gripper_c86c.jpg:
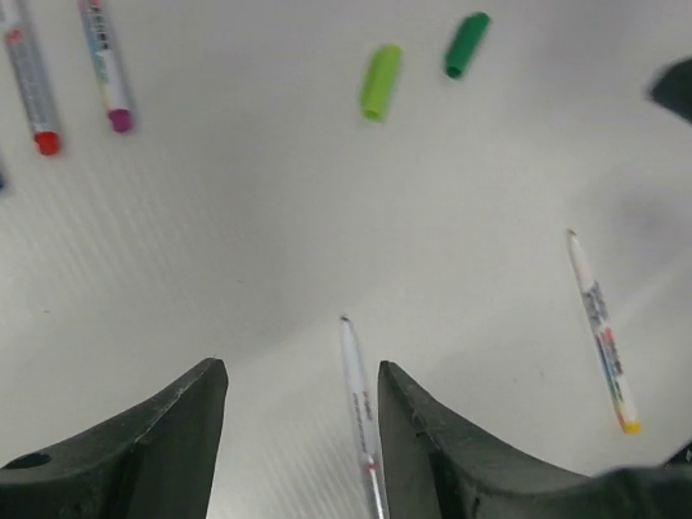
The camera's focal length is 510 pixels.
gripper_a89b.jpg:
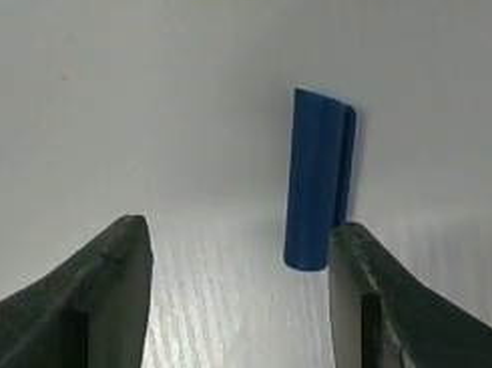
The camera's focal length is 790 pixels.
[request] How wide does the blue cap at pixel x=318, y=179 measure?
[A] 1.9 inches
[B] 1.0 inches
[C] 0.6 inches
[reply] C
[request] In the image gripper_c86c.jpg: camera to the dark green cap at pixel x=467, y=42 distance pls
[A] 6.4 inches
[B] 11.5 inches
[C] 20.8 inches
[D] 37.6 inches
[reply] B
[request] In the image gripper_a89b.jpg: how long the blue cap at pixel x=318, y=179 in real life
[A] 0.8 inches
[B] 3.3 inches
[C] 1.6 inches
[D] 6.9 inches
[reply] C
